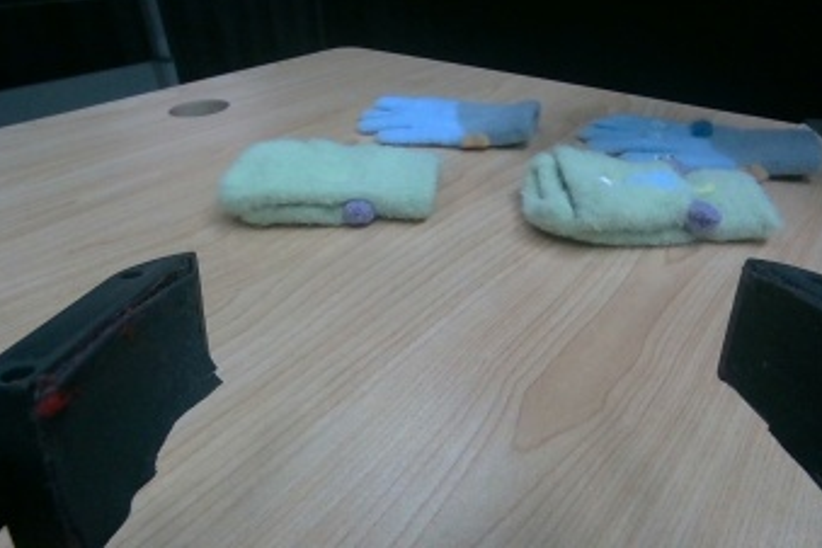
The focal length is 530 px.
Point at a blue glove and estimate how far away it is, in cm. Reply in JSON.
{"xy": [406, 120], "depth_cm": 38.1}
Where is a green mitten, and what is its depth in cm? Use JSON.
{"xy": [294, 180], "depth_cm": 26.7}
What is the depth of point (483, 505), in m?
0.140
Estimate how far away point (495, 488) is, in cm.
14.4
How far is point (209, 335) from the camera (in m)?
0.198
